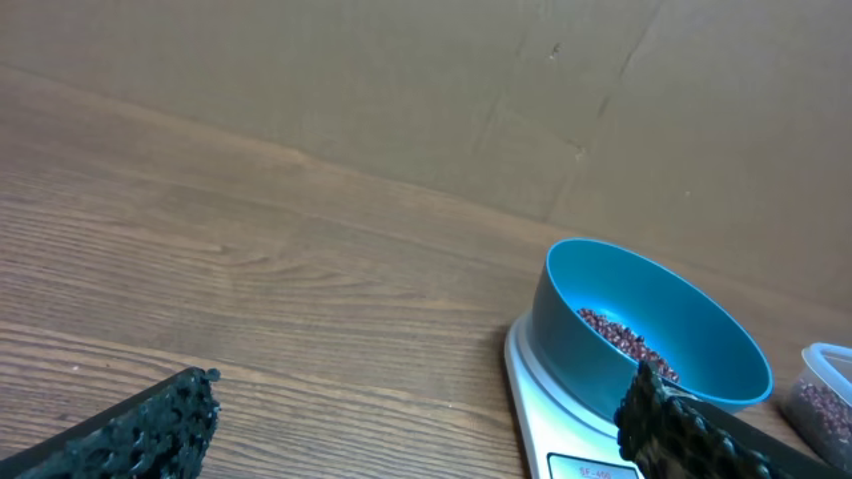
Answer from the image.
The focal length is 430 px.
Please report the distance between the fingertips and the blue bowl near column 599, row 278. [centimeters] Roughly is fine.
34 cm.
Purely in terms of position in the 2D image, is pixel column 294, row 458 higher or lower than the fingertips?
Lower.
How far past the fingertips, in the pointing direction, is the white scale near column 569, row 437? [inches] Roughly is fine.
5 in.
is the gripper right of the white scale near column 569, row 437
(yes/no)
No.
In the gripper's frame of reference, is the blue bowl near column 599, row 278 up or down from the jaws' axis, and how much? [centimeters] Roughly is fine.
13 cm down.
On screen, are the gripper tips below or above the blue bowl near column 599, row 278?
Below.
